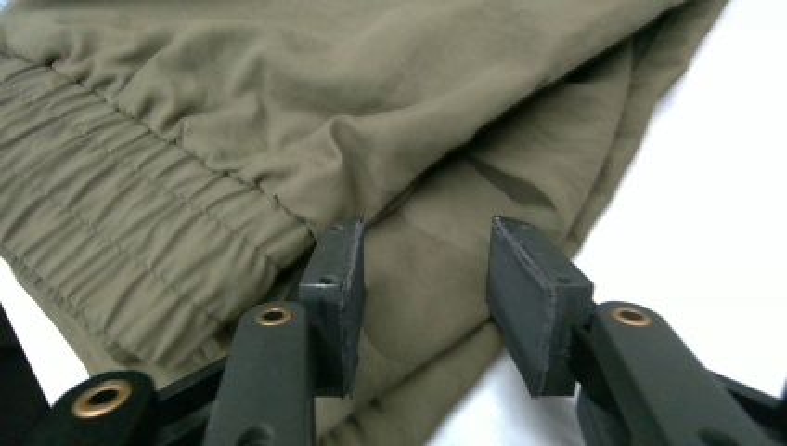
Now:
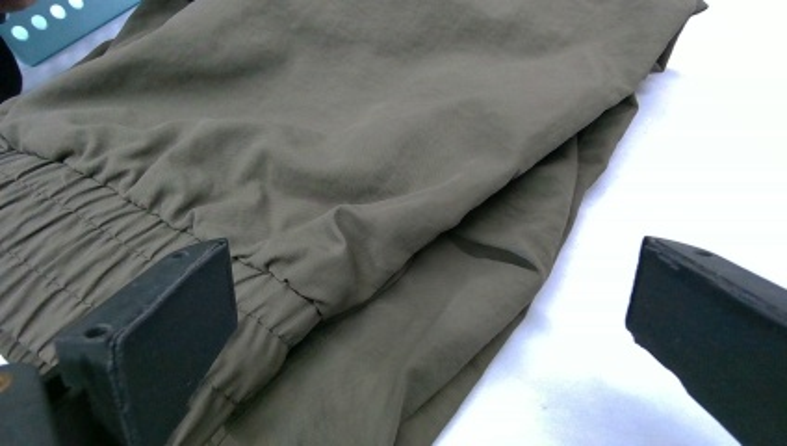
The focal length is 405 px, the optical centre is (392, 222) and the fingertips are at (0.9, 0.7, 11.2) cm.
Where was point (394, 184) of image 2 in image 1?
[402, 96]
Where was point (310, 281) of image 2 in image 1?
[302, 198]
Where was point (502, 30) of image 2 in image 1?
out of view
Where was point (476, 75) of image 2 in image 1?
out of view
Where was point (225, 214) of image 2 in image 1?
[218, 126]
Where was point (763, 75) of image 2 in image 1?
out of view
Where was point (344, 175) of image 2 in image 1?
[345, 84]
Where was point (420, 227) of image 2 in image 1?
[425, 142]
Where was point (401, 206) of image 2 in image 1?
[405, 118]
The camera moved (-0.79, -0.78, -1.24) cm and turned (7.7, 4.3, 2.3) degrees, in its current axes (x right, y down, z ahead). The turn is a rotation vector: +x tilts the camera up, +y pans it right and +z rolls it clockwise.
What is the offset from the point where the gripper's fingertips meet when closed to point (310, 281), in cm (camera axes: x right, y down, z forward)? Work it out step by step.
Same point in image 1: (302, 198)
Lens distortion: small
Without the rotation = (302, 198) rotated by (-7.7, -4.3, -2.3) degrees = (269, 257)
Disparity in x = 269 − 310 = -41 px
Pixels from centre = 269 − 392 = -123 px
Depth = (focal length × move right − pixels from centre × move ahead) ÷ disparity = (405 × (-0.79) − (-123) × (-1.24)) ÷ (-41) = (-319.95 − 152.52) ÷ (-41) = -472.47 ÷ (-41) = 11.5 cm
Right of the camera = (x − centre x) × depth ÷ focal length = (310 − 392) × 11.5 ÷ 405 = -2.3 cm
Down from the camera = (y − centre y) × depth ÷ focal length = (281 − 222) × 11.5 ÷ 405 = 1.7 cm
From the fingertips = (right, down, depth) − fingertips = (-2.3, 1.7, 11.5) − (0.9, 0.7, 11.2) = (-3.2, 1.0, 0.3) cm
Between the fingers? maybe
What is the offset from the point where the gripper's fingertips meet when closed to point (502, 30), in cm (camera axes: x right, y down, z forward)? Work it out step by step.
Same point in image 1: out of view, so can't triangulate
Depth ≈ 15.4 cm
Right of the camera = (x − centre x) × depth ÷ focal length = (502 − 392) × 15.4 ÷ 405 = 4.2 cm
Down from the camera = (y − centre y) × depth ÷ focal length = (30 − 222) × 15.4 ÷ 405 = -7.3 cm
From the fingertips = (right, down, depth) − fingertips = (4.2, -7.3, 15.4) − (0.9, 0.7, 11.2) = (3.3, -8.0, 4.2) cm
Between the fingers? no
